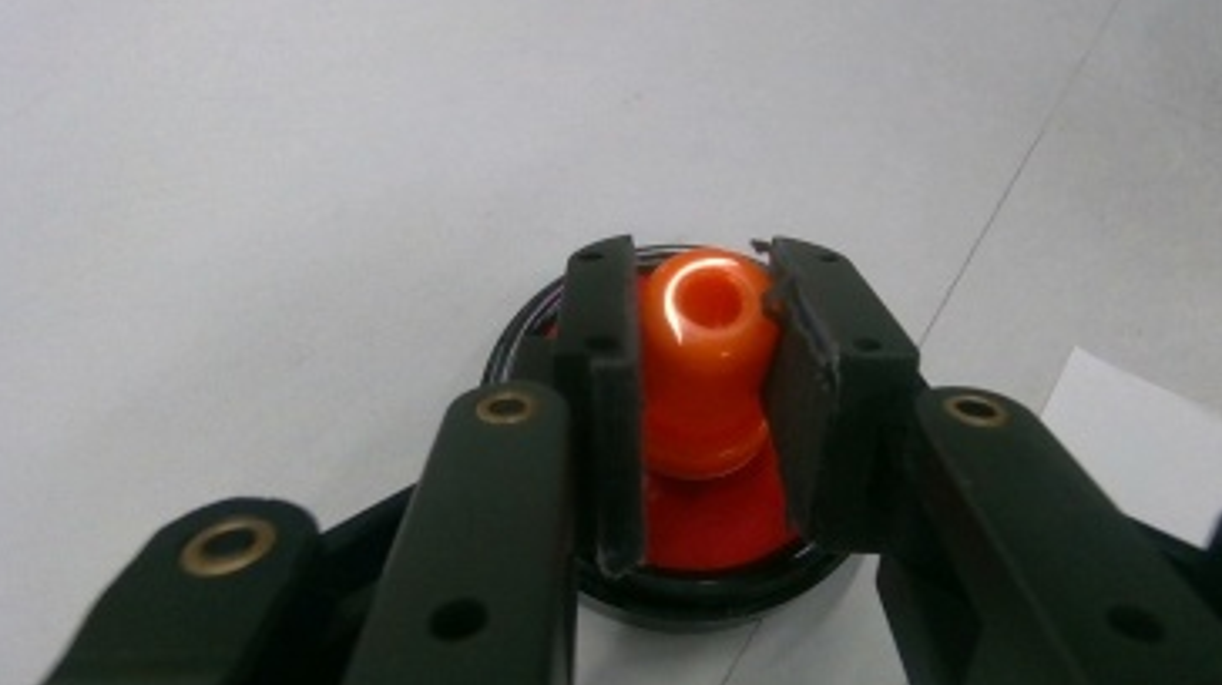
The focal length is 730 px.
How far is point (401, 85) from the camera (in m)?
0.175
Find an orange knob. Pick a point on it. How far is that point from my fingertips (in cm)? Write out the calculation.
Where the fingertips would meet: at (683, 341), depth ≈ 10.8 cm
Orange knob: at (706, 330), depth ≈ 10.0 cm
Ahead = object depth - fingertip depth = 10.0 - 10.8 = -0.8 cm
Right of the fingertips ≈ 0.3 cm
Down from the fingertips ≈ -0.1 cm
Distance = sqrt(ahead^2 + right^2 + down^2) = sqrt((-0.8)^2 + 0.3^2 + (-0.1)^2) = 0.9 cm
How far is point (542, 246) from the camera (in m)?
0.152
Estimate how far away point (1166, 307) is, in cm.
15.3
